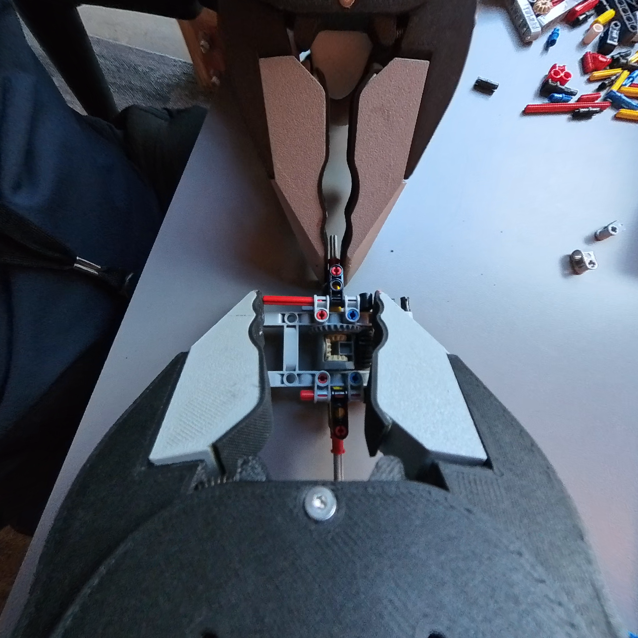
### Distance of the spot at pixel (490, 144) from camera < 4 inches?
No

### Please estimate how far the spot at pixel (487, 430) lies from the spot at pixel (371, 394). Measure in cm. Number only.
3

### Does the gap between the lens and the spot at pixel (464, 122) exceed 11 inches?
No

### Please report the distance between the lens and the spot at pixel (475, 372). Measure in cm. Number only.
16

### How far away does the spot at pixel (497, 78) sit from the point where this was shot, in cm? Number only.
20

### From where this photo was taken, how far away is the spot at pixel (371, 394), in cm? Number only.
8

